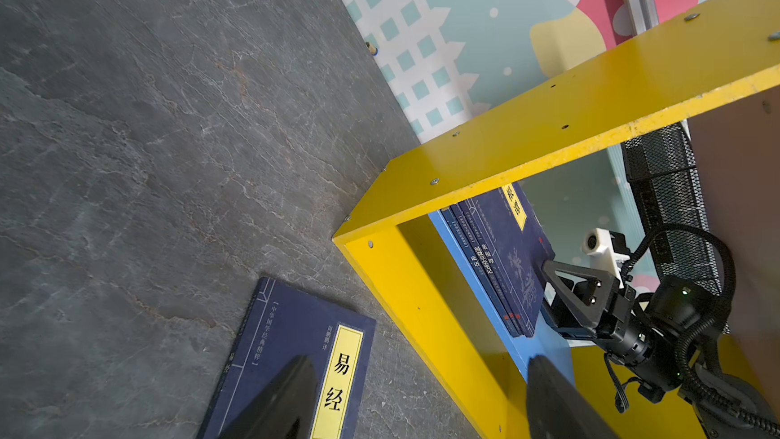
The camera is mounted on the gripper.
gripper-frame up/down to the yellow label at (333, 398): down by 7.9 in
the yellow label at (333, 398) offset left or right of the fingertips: left by 3.1 in
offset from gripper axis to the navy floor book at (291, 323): left by 4.5 in, down by 5.2 in
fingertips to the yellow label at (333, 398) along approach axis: 4.7 in
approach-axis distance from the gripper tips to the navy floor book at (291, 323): 5.6 in
